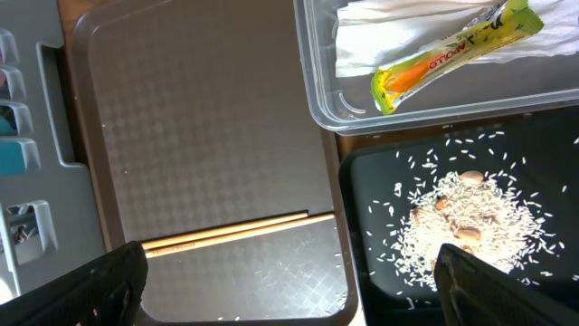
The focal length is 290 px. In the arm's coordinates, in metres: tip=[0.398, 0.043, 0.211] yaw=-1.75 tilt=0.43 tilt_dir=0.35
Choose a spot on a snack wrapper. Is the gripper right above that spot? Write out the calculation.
Snack wrapper: at (513, 23)
Going straight down, the gripper lands at: (334, 184)
Error right in the image ≈ 0.139 m
Error up in the image ≈ 0.136 m
Image right, in the arm's axes = (cos(yaw), sin(yaw)) = (cos(-1.75), sin(-1.75)) = (-0.178, -0.984)
Image up, in the arm's axes = (-sin(yaw), cos(yaw)) = (0.984, -0.178)
Move = error right × image right + error up × image up = 0.139 × (-0.178, -0.984) + 0.136 × (0.984, -0.178) = (0.109, -0.161) m
Goal = tip + move = (0.398, 0.043) + (0.109, -0.161) = (0.507, -0.118) m
Distance to move = √(0.109² + (-0.161)²) = 0.194 m
Lined up (within 0.02 m)? 0.194 ≥ 0.02, so no
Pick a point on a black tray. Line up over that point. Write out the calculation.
Black tray: at (537, 139)
Going straight down, the gripper lands at: (334, 184)
Error right in the image ≈ 0.177 m
Error up in the image ≈ 0.046 m
Image right, in the arm's axes = (cos(yaw), sin(yaw)) = (cos(-1.75), sin(-1.75)) = (-0.178, -0.984)
Image up, in the arm's axes = (-sin(yaw), cos(yaw)) = (0.984, -0.178)
Move = error right × image right + error up × image up = 0.177 × (-0.178, -0.984) + 0.046 × (0.984, -0.178) = (0.014, -0.182) m
Goal = tip + move = (0.398, 0.043) + (0.014, -0.182) = (0.412, -0.139) m
Distance to move = √(0.014² + (-0.182)²) = 0.183 m
Lined up before moving (within 0.02 m)? 0.183 ≥ 0.02, so no
